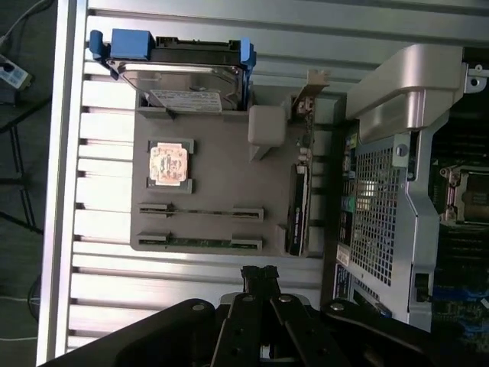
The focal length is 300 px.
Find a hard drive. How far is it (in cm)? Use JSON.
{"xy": [187, 76], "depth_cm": 23.0}
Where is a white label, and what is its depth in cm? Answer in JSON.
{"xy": [179, 101], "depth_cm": 29.8}
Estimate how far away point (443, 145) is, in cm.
35.5
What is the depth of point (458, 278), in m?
0.359
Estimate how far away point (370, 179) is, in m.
0.283
